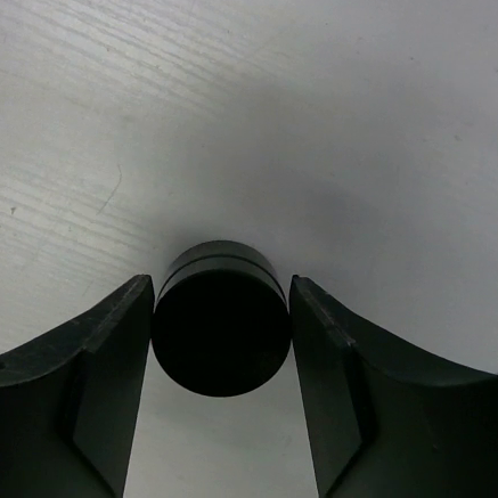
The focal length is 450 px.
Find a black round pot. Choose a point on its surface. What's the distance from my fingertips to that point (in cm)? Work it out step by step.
Where the fingertips would meet: at (219, 285), depth ≈ 14.9 cm
Black round pot: at (221, 333), depth ≈ 14.0 cm
Forward = object depth − fingertip depth = 14.0 − 14.9 = -0.9 cm
Right of the fingertips ≈ 0.1 cm
Down from the fingertips ≈ 1.4 cm
Distance = √(forward² + right² + down²) = √((-0.9)² + 0.1² + 1.4²) = 1.7 cm
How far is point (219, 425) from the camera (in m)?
0.18
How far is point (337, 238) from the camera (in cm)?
16.6
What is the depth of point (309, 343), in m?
0.11
